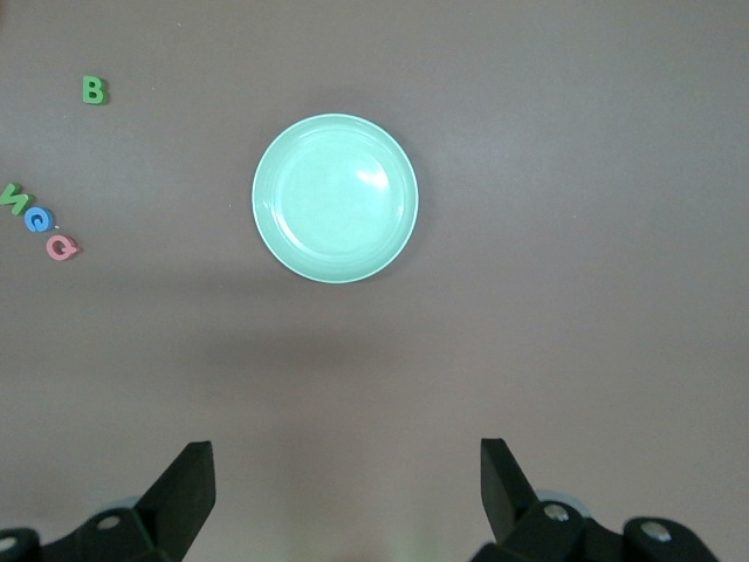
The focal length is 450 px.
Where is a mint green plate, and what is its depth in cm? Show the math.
Location: (334, 186)
Edge pixels: (276, 139), (395, 258)
Span in pixels = √((395 - 276)² + (258 - 139)²) = 168 px
Actual span ≈ 19.9 cm
Depth = focal length · actual span / span in pixels = 450 · 19.9 / 168 = 53.3 cm
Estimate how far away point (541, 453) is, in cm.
60.2
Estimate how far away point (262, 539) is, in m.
0.642
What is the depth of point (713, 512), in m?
0.605
